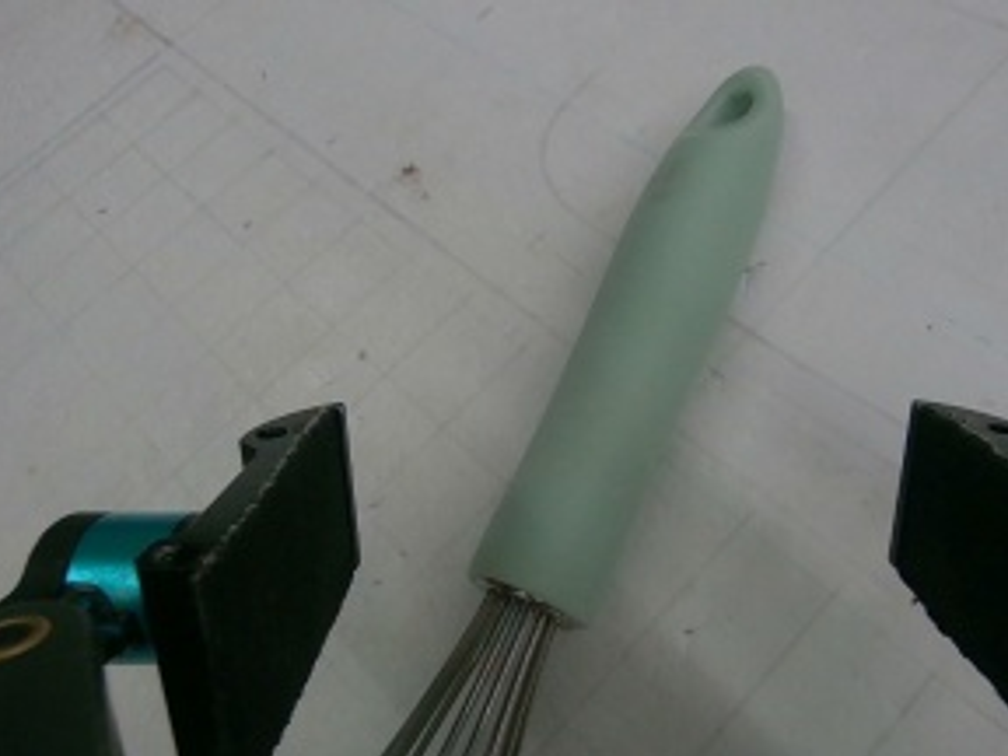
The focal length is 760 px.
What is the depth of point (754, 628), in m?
0.132
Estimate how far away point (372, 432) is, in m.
0.163
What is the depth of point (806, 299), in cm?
15.7
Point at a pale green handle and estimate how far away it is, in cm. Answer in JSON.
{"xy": [565, 516], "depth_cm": 12.2}
